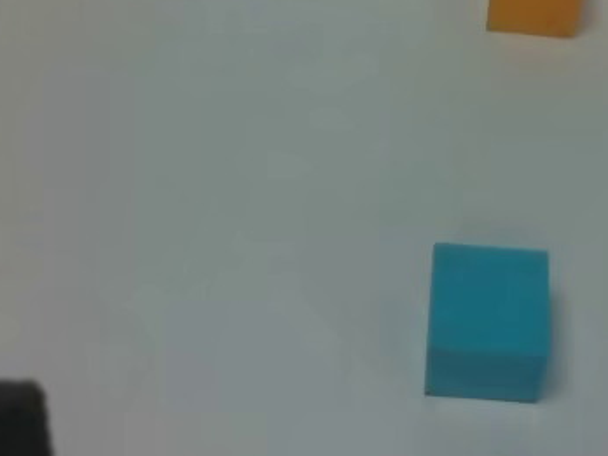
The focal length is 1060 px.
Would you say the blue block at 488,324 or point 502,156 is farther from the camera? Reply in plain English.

It's point 502,156.

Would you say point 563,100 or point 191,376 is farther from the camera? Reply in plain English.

It's point 563,100.

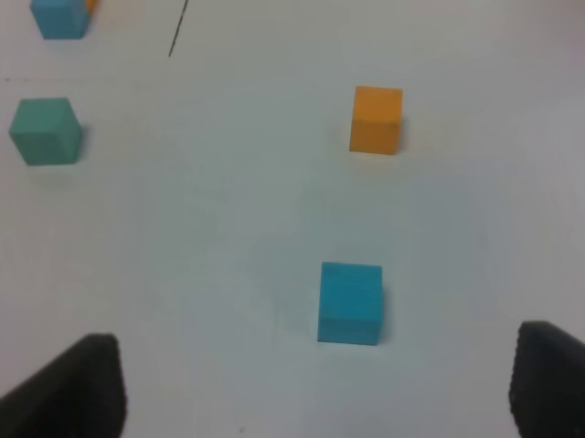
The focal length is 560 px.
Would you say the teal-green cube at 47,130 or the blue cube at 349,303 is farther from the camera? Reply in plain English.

It's the teal-green cube.

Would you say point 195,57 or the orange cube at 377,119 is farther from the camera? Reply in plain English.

It's point 195,57.

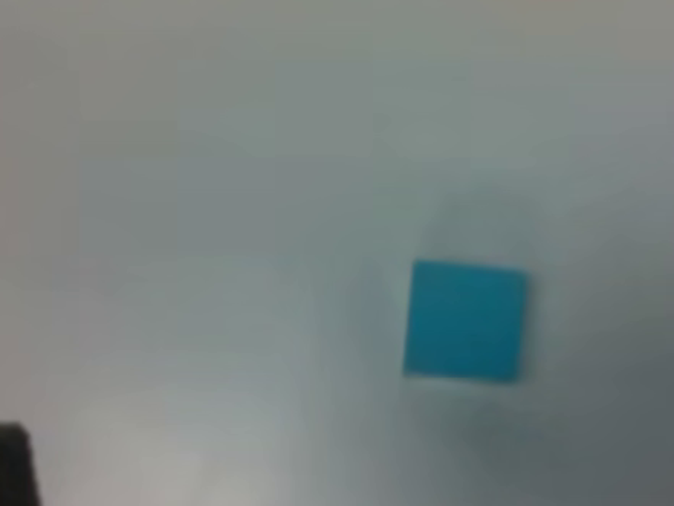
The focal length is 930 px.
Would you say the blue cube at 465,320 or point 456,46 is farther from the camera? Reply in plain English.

It's point 456,46.

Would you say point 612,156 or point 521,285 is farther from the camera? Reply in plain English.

It's point 612,156.

